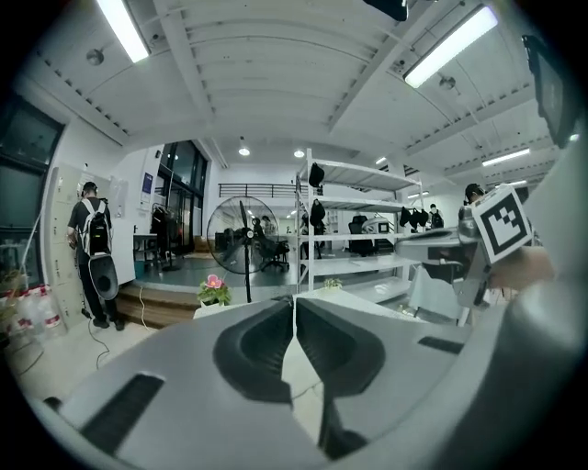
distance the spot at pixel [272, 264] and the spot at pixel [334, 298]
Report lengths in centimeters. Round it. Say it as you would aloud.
two hundred fifty-four centimetres

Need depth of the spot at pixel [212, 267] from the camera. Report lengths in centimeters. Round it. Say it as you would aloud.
two hundred eighty-eight centimetres

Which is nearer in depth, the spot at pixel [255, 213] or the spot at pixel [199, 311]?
the spot at pixel [199, 311]

